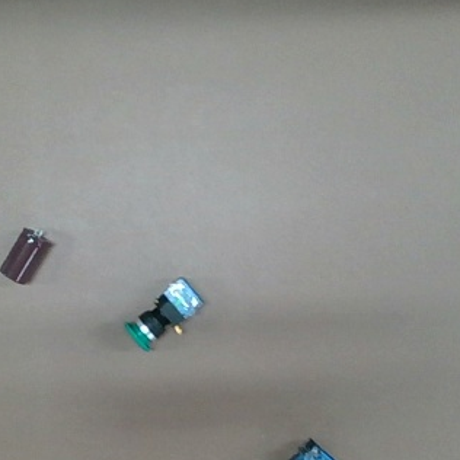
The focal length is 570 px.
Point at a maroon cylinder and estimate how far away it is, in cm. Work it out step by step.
Location: (28, 252)
Edges: (12, 280), (41, 230)
Size in the image = √((41 - 12)² + (280 - 230)²) = 58 px
True size ≈ 5.8 cm
Distance = focal length · true size / size in the image = 570 · 5.8 / 58 = 57.0 cm
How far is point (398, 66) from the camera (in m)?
0.546
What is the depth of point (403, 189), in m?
0.559
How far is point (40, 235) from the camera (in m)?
0.573
